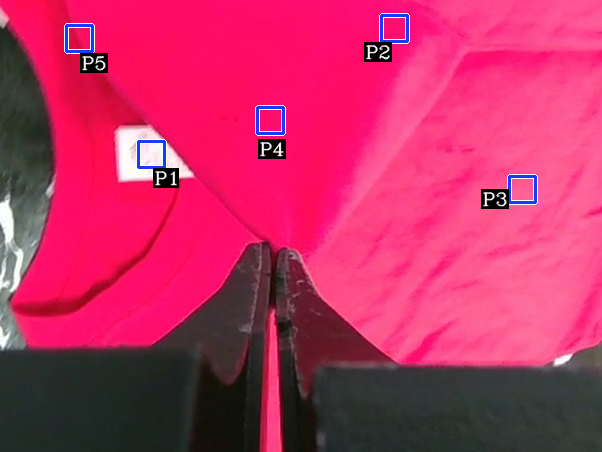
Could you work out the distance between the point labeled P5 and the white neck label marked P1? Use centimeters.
6.1 cm

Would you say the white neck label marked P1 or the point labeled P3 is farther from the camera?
the point labeled P3

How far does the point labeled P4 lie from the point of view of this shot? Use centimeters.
25.7 cm

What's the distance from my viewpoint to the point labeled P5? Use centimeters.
23.1 cm

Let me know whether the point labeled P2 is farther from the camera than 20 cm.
yes

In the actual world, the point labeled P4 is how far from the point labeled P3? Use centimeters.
23.4 cm

